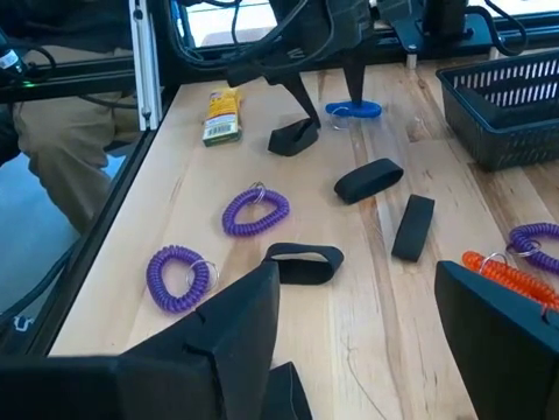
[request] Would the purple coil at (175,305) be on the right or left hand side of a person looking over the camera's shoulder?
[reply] left
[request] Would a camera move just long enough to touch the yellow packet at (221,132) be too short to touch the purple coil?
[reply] no
